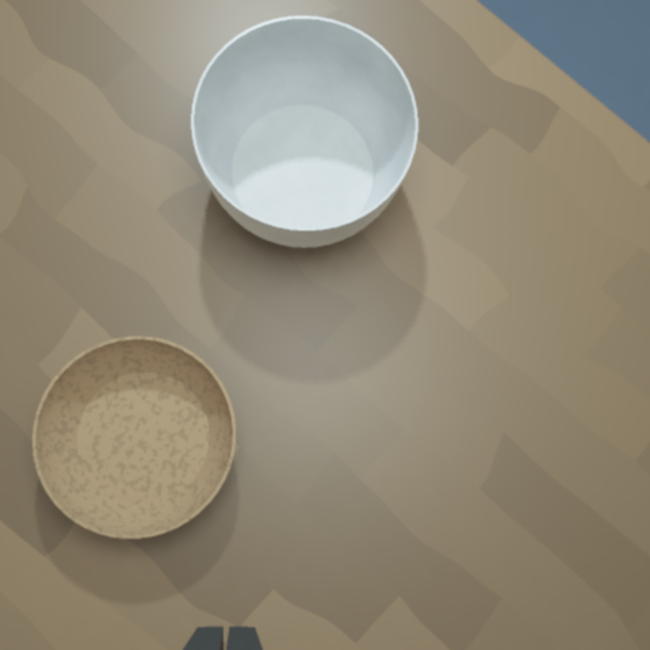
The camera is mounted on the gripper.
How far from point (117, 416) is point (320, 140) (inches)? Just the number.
8.0
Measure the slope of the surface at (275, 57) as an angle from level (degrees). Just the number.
83
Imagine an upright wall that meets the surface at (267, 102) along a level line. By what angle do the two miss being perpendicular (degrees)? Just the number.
65
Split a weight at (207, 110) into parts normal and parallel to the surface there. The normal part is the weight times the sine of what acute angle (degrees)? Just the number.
5
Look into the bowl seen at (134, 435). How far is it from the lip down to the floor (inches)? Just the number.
1.1
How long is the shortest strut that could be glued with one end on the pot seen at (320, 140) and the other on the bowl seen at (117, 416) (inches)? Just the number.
2.9
